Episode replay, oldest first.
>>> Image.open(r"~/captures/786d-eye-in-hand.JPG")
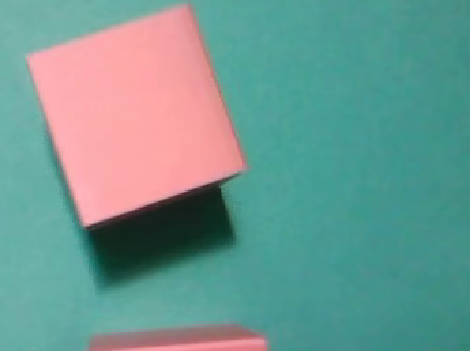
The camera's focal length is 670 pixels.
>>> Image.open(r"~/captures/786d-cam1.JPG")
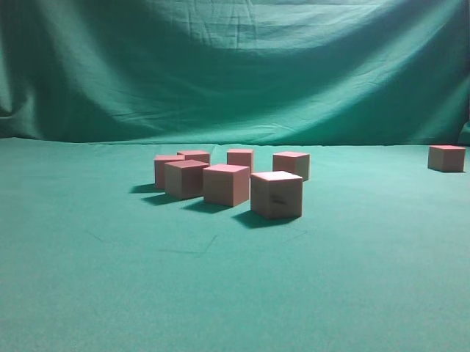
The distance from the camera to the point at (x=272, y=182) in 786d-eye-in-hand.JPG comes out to 14.1 cm.
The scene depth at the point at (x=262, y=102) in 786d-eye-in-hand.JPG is 14.3 cm.
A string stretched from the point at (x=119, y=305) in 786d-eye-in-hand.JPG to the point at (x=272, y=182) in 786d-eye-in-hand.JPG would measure 4.1 cm.
